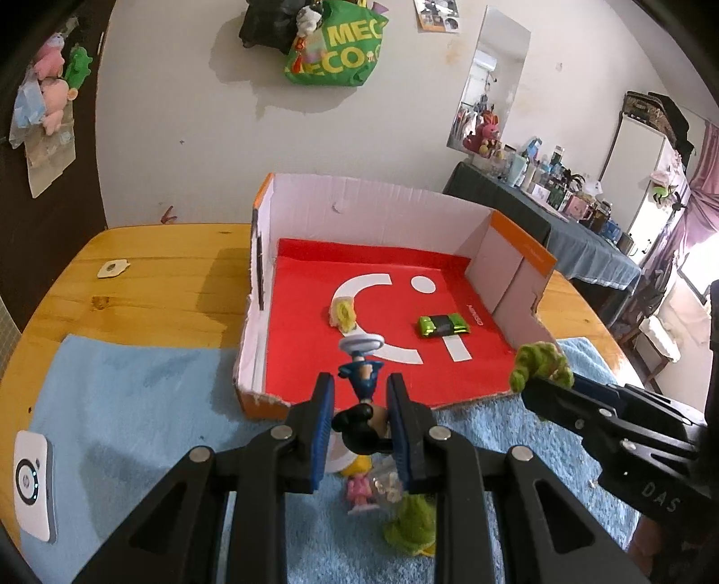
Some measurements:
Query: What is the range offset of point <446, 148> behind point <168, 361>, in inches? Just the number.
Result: 36.7
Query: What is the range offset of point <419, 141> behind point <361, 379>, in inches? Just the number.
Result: 38.2
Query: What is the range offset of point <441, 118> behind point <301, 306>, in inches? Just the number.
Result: 29.1
